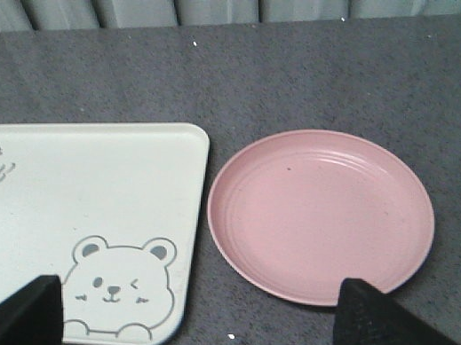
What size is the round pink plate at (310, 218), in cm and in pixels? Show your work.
Actual size ≈ 19.7 cm
Edges: (209, 218), (433, 218)
Apparent size = 433 − 209 = 224 px
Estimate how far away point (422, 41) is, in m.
0.603
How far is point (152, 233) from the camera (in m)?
0.442
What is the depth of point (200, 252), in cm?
42.6
